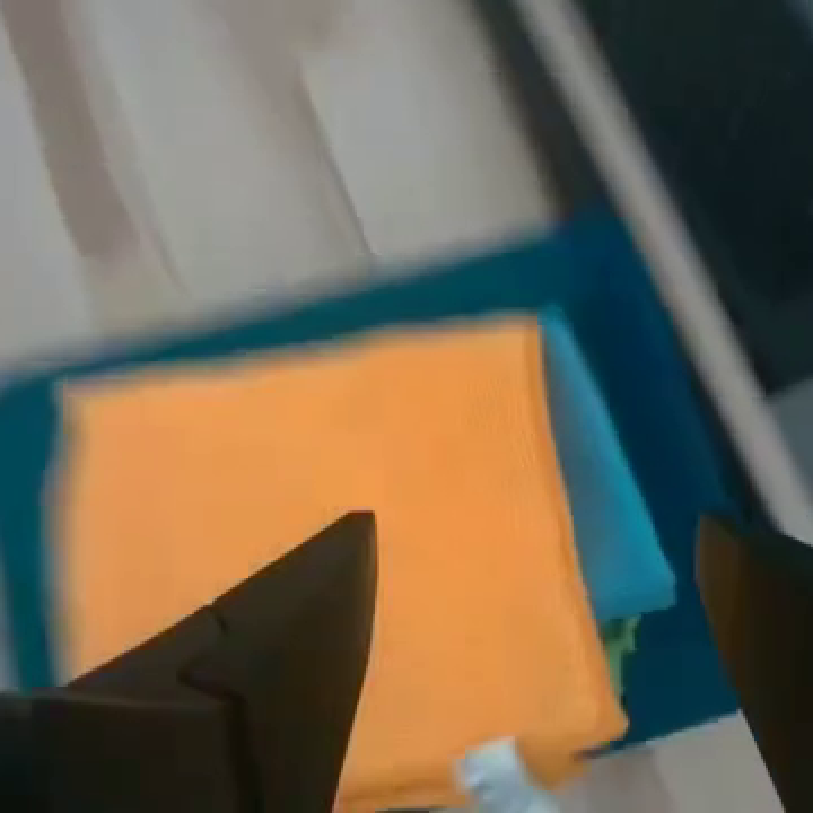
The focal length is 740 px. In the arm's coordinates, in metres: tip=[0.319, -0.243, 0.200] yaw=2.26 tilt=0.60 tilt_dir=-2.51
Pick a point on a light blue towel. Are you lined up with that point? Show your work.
Light blue towel: at (615, 502)
Spot straight below the gripper: (492, 558)
Gap right in the picture ≈ 0.039 m
Gap up in the picture ≈ 0.018 m
Picture right, in the arm's axes = (cos(yaw), sin(yaw)) = (cos(2.26), sin(2.26)) = (-0.636, 0.772)
Picture up, in the arm's axes = (-sin(yaw), cos(yaw)) = (-0.772, -0.636)
Move = gap right * picture right + gap up * picture up = 0.039 * (-0.636, 0.772) + 0.018 * (-0.772, -0.636) = (-0.039, 0.019) m
Goal = tip + move = (0.319, -0.243) + (-0.039, 0.019) = (0.280, -0.224) m
Length of the move = sqrt((-0.039)^2 + 0.019^2) = 0.043 m
Lined up (within 0.02 m)? 0.043 >= 0.02, so no
